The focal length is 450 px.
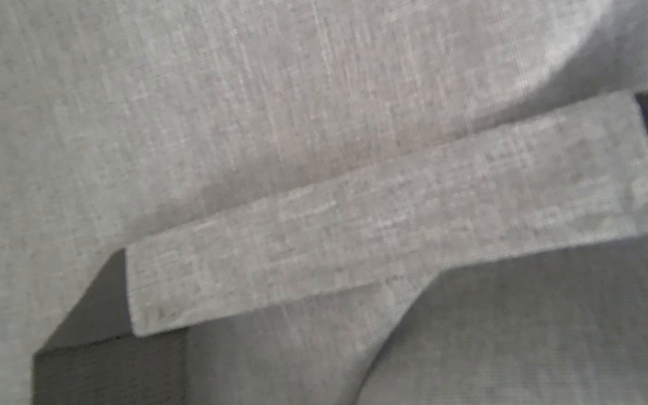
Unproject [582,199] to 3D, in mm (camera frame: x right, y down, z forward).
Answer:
(42, -1, 72)

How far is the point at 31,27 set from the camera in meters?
0.10

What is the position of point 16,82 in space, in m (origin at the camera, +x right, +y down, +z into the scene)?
(-0.065, -0.024, 0.096)

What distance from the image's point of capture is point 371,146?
0.09 metres

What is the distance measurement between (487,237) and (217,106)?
0.06 m

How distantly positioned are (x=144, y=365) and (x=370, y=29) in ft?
0.26

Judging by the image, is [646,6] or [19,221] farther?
[19,221]

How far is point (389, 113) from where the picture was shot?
0.290 ft

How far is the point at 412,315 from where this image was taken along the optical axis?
0.311ft

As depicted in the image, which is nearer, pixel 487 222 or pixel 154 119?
pixel 487 222

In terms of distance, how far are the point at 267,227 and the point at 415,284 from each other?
32mm

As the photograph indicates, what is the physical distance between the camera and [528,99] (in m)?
0.08

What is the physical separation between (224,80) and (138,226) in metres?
0.03

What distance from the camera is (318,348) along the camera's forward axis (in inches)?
3.88

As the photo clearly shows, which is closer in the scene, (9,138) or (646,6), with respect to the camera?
(646,6)

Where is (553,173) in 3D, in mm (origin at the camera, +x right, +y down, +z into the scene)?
(38, -5, 72)

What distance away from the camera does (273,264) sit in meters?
0.09

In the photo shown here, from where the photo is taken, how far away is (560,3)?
7.3 cm

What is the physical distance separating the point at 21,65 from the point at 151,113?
0.093 ft

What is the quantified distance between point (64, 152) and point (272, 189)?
45 mm

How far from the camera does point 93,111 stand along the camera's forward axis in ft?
0.33
